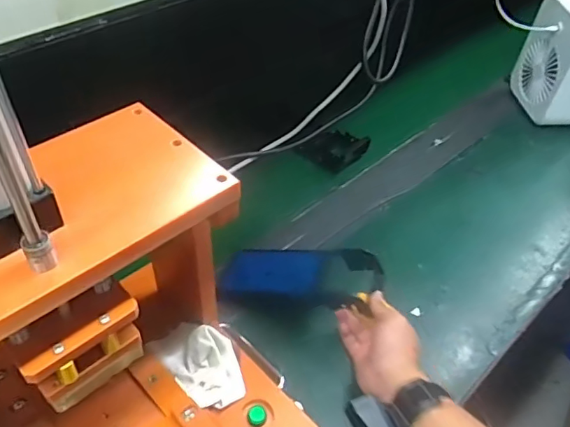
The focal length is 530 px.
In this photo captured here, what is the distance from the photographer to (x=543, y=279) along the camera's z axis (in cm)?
79.6

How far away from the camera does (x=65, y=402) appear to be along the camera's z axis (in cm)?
33.7

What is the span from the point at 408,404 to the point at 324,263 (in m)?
0.208

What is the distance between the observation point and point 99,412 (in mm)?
444

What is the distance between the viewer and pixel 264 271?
0.671 metres

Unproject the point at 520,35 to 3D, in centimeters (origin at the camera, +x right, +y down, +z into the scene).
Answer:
(51.0, -38.5, 114.2)

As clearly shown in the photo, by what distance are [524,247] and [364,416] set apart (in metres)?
0.476

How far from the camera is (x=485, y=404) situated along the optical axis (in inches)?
64.52

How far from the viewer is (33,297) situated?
279 millimetres

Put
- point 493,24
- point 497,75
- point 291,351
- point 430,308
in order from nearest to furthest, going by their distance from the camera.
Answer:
point 291,351 < point 430,308 < point 493,24 < point 497,75

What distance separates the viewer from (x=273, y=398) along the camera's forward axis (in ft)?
1.612

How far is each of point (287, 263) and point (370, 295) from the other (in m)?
0.111

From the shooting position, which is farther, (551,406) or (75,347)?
(551,406)

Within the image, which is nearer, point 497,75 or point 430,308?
point 430,308

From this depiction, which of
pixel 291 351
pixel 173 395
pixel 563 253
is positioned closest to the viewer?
pixel 173 395

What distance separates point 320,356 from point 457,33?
0.809 meters

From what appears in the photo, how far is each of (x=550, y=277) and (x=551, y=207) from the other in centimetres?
17.3

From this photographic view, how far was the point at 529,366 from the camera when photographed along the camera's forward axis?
5.182ft

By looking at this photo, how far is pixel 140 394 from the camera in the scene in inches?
17.97

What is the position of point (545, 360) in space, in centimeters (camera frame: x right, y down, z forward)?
(76.9, 43.4, 156.4)

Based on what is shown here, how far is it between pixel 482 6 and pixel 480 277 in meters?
0.594

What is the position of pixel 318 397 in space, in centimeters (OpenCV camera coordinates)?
(4.0, 22.0, 63.2)

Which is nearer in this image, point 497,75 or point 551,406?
point 497,75
